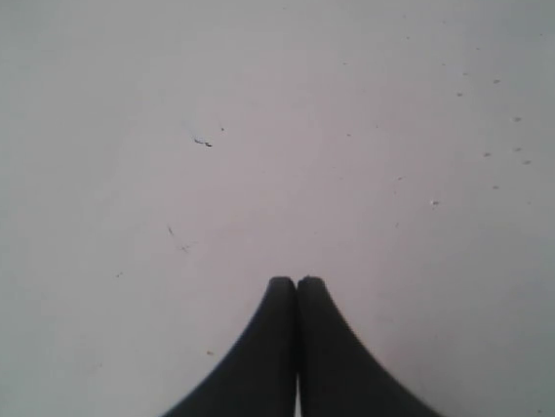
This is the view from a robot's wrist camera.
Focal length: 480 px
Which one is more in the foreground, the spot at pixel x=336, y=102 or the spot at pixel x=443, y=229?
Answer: spot at pixel x=443, y=229
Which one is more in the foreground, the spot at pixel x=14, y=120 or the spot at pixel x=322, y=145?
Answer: spot at pixel x=322, y=145
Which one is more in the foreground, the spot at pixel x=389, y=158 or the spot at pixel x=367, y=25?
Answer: spot at pixel x=389, y=158
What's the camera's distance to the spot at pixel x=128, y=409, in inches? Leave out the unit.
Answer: 8.5
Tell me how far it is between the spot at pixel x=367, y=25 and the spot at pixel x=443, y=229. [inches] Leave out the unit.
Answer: 7.7
